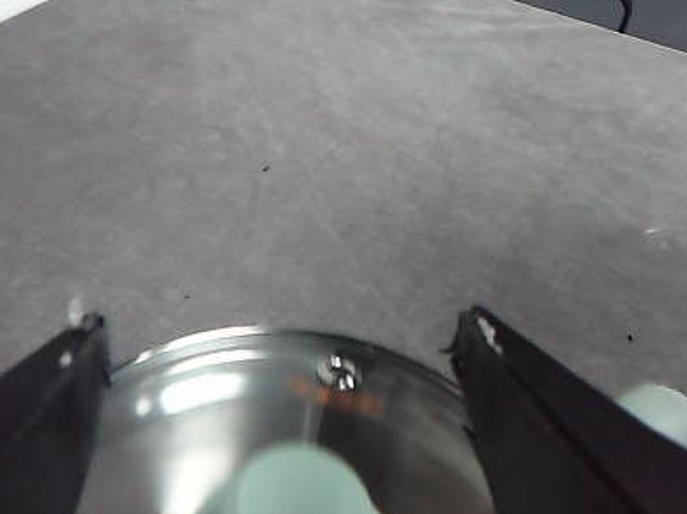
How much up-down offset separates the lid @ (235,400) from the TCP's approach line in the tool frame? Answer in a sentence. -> Seen from the wrist camera, the lid @ (235,400) sits off the gripper axis vertically, at 0.088 m down.
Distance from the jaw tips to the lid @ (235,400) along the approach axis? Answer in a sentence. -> Along the gripper's pointing direction, the lid @ (235,400) lies ahead of the fingertips by 0.097 m.
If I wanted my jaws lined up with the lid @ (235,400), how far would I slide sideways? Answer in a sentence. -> In the left-right direction, the lid @ (235,400) is displaced from the claw by 0.016 m left.
